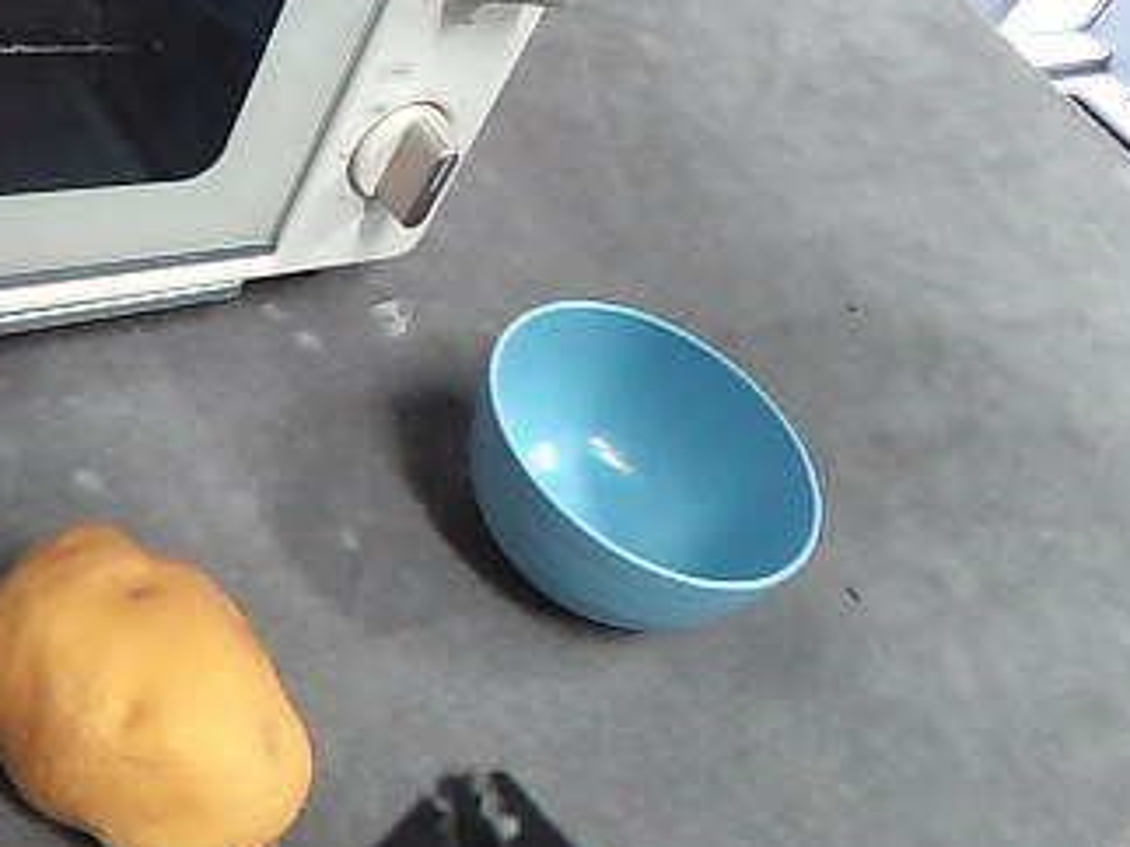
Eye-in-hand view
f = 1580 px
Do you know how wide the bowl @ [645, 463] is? ~119 mm.
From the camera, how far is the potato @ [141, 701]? ~358 mm.
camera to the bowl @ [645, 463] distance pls ~556 mm.
